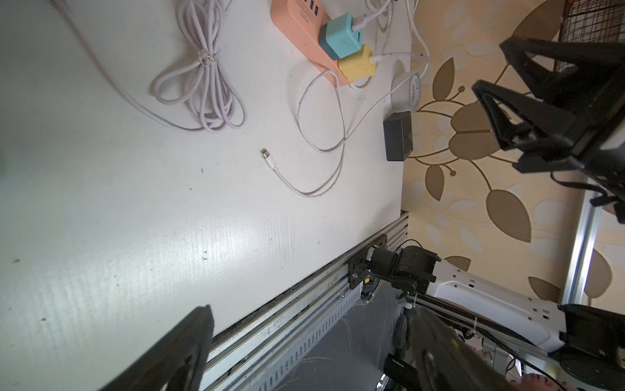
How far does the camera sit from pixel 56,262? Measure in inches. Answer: Maybe 6.2 inches.
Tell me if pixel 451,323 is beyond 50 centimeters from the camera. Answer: yes
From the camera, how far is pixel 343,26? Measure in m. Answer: It's 0.268 meters away.
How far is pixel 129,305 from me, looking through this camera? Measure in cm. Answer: Approximately 19.3 centimeters.
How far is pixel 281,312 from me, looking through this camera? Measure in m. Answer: Somewhere near 0.340 meters.
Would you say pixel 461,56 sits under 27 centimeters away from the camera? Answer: no
